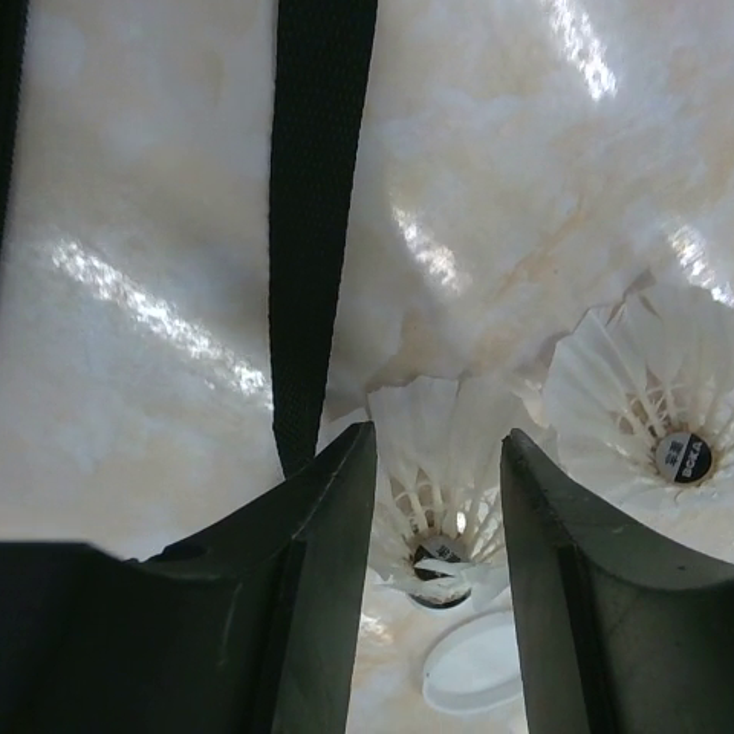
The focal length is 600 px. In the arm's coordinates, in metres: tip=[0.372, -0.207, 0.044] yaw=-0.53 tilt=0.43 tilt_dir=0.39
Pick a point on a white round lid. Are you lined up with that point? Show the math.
White round lid: pixel (473, 676)
Going straight down, the gripper lands at: (412, 392)
Error right in the image ~ 0.028 m
Error up in the image ~ -0.170 m
Image right, in the arm's axes = (cos(yaw), sin(yaw)) = (cos(-0.53), sin(-0.53)) = (0.863, -0.506)
Image up, in the arm's axes = (-sin(yaw), cos(yaw)) = (0.506, 0.863)
Move = error right * image right + error up * image up = 0.028 * (0.863, -0.506) + (-0.170) * (0.506, 0.863) = (-0.062, -0.161) m
New position = tip + move = (0.372, -0.207) + (-0.062, -0.161) = (0.310, -0.368) m
Length of the move = sqrt((-0.062)**2 + (-0.161)**2) = 0.173 m
Lined up (within 0.02 m)? 0.173 >= 0.02, so no
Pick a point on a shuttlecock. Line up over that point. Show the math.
Shuttlecock: pixel (673, 401)
Going straight down, the gripper lands at: (412, 392)
Error right in the image ~ 0.086 m
Error up in the image ~ -0.016 m
Image right, in the arm's axes = (cos(yaw), sin(yaw)) = (cos(-0.53), sin(-0.53)) = (0.863, -0.506)
Image up, in the arm's axes = (-sin(yaw), cos(yaw)) = (0.506, 0.863)
Move = error right * image right + error up * image up = 0.086 * (0.863, -0.506) + (-0.016) * (0.506, 0.863) = (0.066, -0.057) m
New position = tip + move = (0.372, -0.207) + (0.066, -0.057) = (0.438, -0.264) m
Length of the move = sqrt(0.066**2 + (-0.057)**2) = 0.087 m
Lined up before the move (within 0.02 m)? 0.087 >= 0.02, so no
